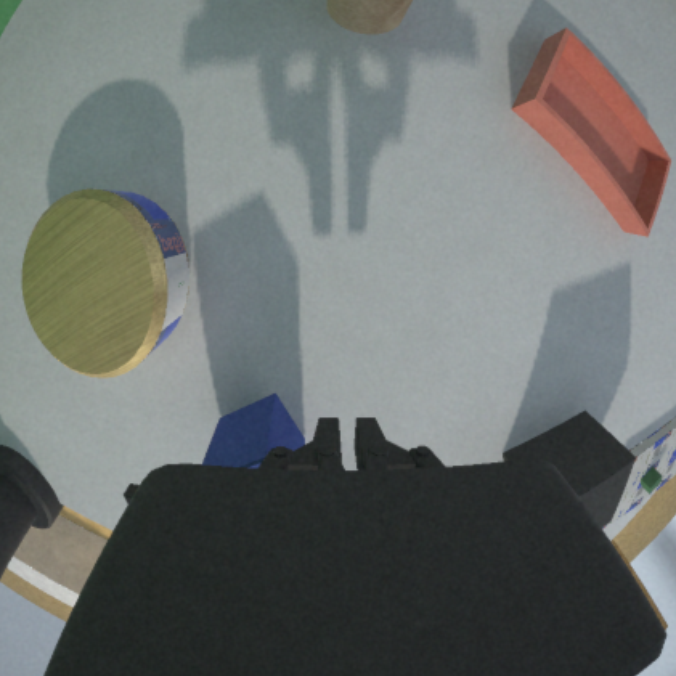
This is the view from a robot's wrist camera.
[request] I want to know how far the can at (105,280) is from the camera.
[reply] The range from the camera to the can at (105,280) is 0.105 metres.
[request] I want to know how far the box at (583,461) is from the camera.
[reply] The range from the camera to the box at (583,461) is 0.157 metres.
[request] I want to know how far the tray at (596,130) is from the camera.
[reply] The range from the camera to the tray at (596,130) is 0.124 metres.
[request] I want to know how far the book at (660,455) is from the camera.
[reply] The range from the camera to the book at (660,455) is 0.221 metres.
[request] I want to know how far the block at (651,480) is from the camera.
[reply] The range from the camera to the block at (651,480) is 0.217 metres.
